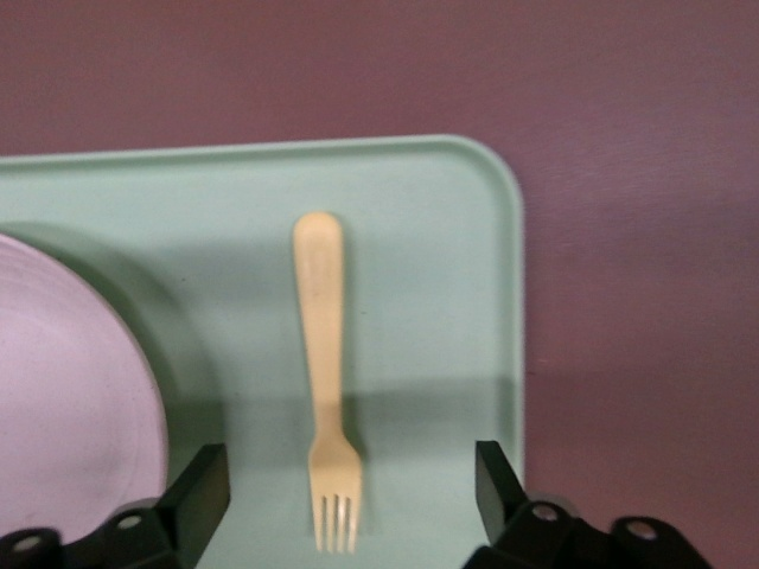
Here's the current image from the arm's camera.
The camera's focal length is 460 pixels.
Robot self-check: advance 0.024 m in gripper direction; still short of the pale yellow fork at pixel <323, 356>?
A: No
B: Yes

B

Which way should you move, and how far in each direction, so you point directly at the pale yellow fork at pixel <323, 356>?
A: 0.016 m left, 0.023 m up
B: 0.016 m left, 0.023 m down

A

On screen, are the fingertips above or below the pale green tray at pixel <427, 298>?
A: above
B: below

B

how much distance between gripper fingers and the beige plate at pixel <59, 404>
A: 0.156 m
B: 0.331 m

A

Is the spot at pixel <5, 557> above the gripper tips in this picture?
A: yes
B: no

B

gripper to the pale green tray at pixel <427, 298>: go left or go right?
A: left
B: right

B

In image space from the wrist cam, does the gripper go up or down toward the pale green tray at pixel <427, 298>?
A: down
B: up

B

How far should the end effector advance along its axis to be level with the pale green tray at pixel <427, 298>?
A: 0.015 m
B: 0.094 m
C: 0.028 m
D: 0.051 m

D

